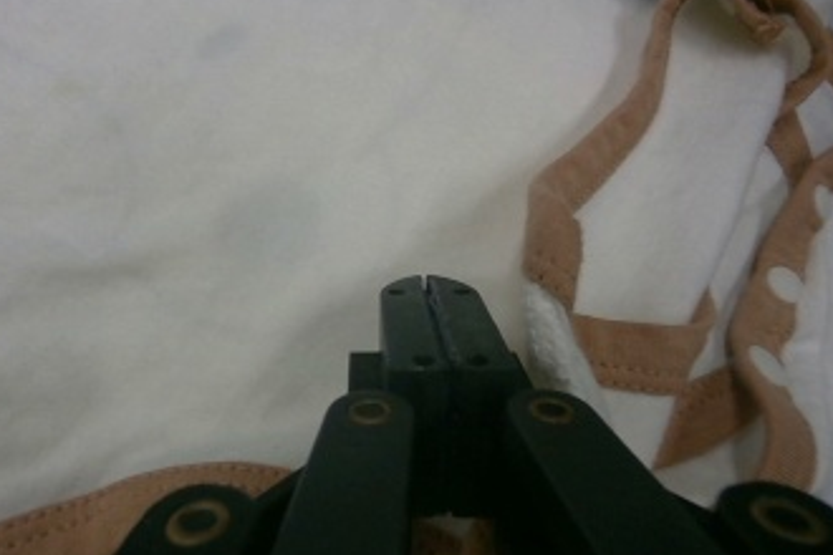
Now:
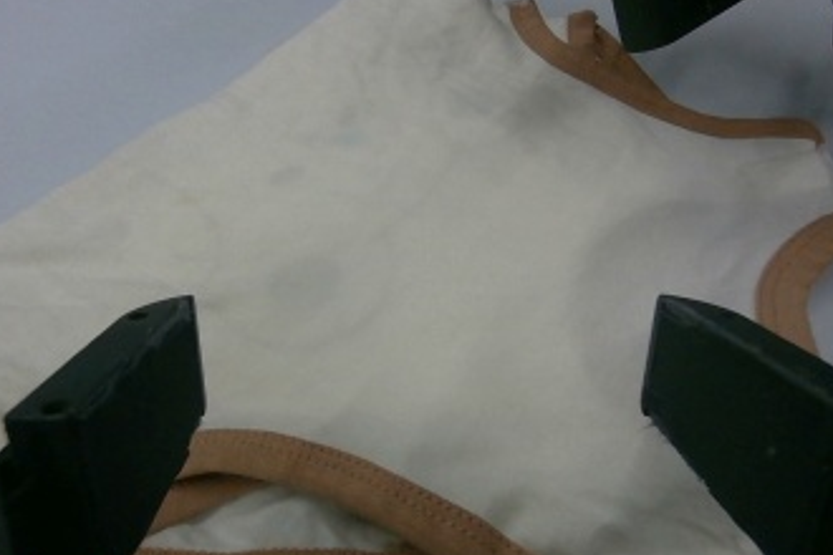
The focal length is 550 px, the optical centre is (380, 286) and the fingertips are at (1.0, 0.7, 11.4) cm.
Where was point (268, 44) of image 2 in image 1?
out of view
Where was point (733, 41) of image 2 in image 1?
out of view
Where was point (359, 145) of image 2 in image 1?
out of view
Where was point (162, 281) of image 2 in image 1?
[48, 234]
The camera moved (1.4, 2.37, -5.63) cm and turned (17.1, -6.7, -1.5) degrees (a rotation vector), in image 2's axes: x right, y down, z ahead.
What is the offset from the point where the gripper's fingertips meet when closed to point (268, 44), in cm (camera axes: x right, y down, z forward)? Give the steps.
Match in image 1: out of view, so can't triangulate
Depth ~ 26.2 cm
Right of the camera = (x - centre x) * depth / focal length = (268 - 380) * 26.2 / 550 = -5.3 cm
Down from the camera = (y - centre y) * depth / focal length = (44 - 286) * 26.2 / 550 = -11.5 cm
Offset = (right, down, depth) - fingertips = (-5.3, -11.5, 26.2) - (1.0, 0.7, 11.4) = (-6.3, -12.2, 14.8) cm
Would closing now pinch that exact spot? no
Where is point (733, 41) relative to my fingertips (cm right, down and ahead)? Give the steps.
Match in image 1: out of view, so can't triangulate
Depth ~ 27.5 cm
Right of the camera ~ 17.9 cm
Down from the camera ~ -12.4 cm
Offset = (right, down, depth) - fingertips = (17.9, -12.4, 27.5) - (1.0, 0.7, 11.4) = (16.9, -13.1, 16.1) cm
Would closing now pinch that exact spot? no
